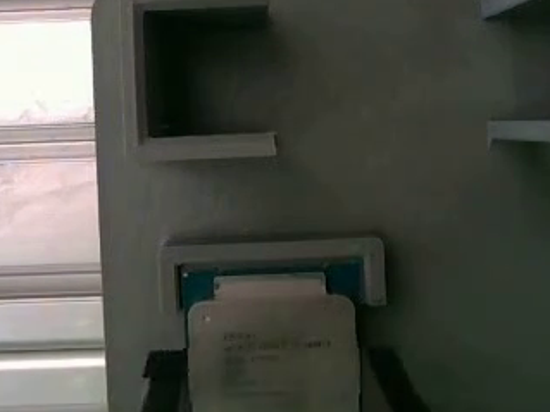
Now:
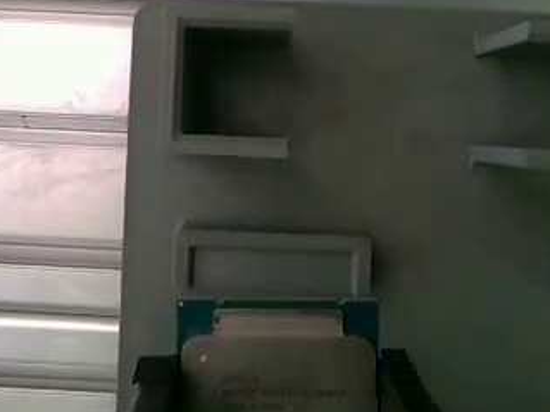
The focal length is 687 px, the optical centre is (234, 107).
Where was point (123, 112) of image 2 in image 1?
[90, 118]
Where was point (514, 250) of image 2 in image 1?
[546, 237]
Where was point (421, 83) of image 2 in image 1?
[424, 56]
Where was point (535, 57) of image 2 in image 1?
[547, 16]
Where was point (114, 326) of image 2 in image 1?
[100, 360]
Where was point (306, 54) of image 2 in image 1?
[290, 34]
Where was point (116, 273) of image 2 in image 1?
[97, 300]
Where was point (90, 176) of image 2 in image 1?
[60, 193]
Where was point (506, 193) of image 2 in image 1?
[531, 173]
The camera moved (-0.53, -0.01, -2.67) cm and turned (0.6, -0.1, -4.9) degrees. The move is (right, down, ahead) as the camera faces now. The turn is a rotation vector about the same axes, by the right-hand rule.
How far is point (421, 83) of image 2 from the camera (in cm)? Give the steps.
Same point in image 1: (424, 56)
Lens distortion: small
Corrected for the turn = (424, 56) rotated by (-0.6, 0.1, 4.9) degrees = (429, 80)
Parallax in x = 429 - 421 = 8 px, too small to triangulate
Estimated depth: about 21.5 cm
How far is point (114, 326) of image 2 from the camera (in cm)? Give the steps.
Same point in image 1: (100, 360)
Lens distortion: small
Corrected for the turn = (100, 360) rotated by (-0.6, 0.1, 4.9) degrees = (79, 356)
Parallax in x = 79 - 114 = -35 px
Pixels from centre = 79 - 234 = -155 px
Depth = (focal length * move right - pixels from centre * move ahead) / parallax = (687 * (-0.53) - (-155) * (-2.67)) / (-35) = (-364.11 - 413.85) / (-35) = -777.96 / (-35) = 22.2 cm
